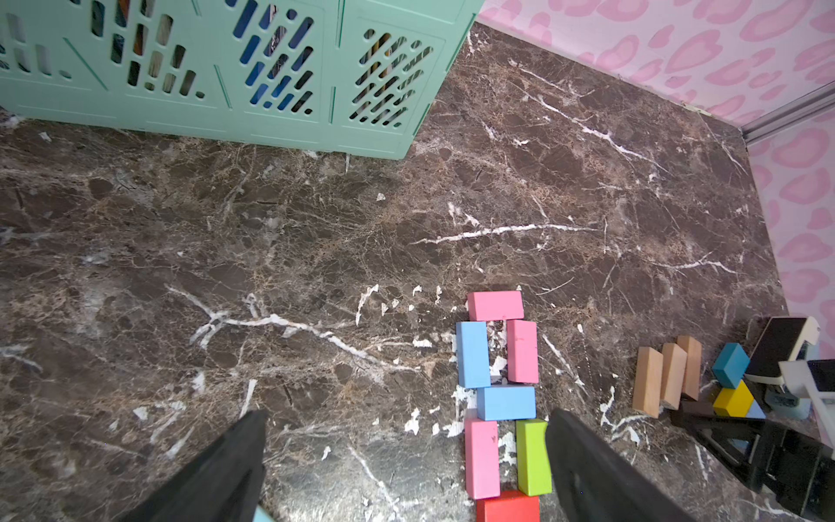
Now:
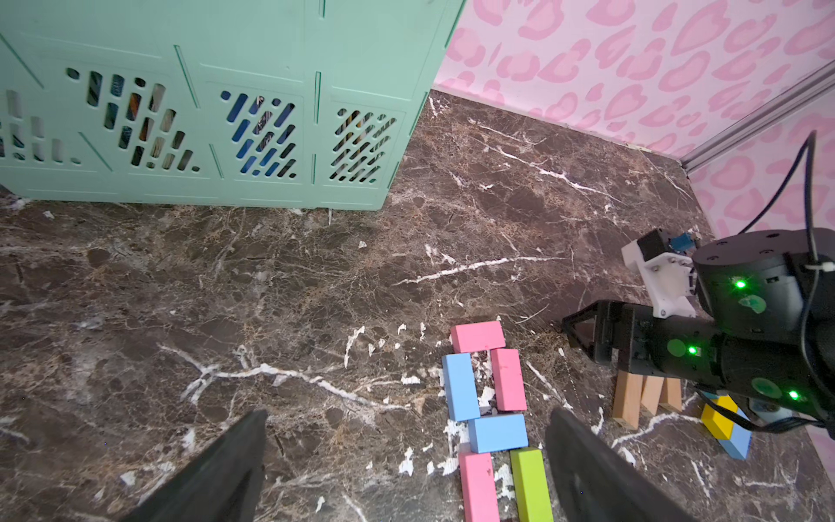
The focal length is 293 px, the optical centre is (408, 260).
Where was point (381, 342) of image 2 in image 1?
[395, 302]
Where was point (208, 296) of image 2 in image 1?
[217, 239]
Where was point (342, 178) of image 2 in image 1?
[363, 119]
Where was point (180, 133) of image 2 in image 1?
[180, 48]
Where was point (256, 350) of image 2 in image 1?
[266, 300]
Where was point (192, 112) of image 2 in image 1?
[192, 21]
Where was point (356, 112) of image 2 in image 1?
[386, 36]
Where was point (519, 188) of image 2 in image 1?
[557, 147]
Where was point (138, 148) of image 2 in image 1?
[134, 63]
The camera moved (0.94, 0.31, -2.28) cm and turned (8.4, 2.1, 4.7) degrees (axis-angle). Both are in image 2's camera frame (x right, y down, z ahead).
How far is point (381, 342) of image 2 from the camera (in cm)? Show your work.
Same point in image 1: (395, 302)
Lens distortion: small
Without the rotation = (395, 302) rotated by (-8.4, -2.1, -4.7) degrees = (389, 349)
Shift in x = 389 - 381 = 8 px, too small to triangulate
Depth ≈ 30.9 cm
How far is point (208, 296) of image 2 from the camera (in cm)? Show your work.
Same point in image 1: (217, 239)
Lens distortion: small
Without the rotation = (217, 239) rotated by (-8.4, -2.1, -4.7) degrees = (201, 299)
Shift in x = 201 - 208 = -7 px, too small to triangulate
Depth ≈ 27.4 cm
